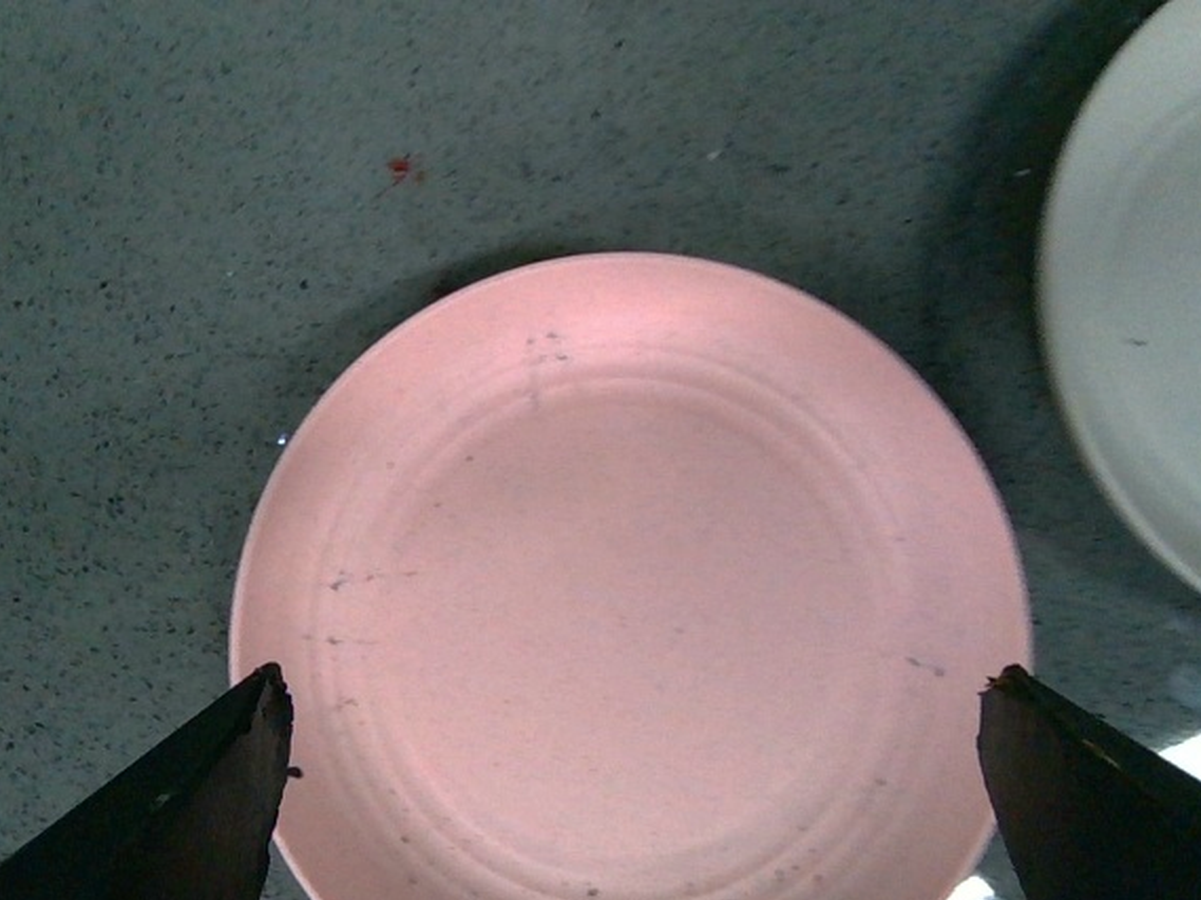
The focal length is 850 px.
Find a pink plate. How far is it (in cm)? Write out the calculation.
Pixel: (632, 586)
Opposite edges: (233, 633), (1028, 633)
Apparent span = 1028 - 233 = 795 px
Actual span ≈ 22.2 cm
Distance = focal length · actual span / apparent span = 850 · 22.2 / 795 = 23.7 cm
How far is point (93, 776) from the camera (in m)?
0.255
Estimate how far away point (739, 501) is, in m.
0.261
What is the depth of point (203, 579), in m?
0.261
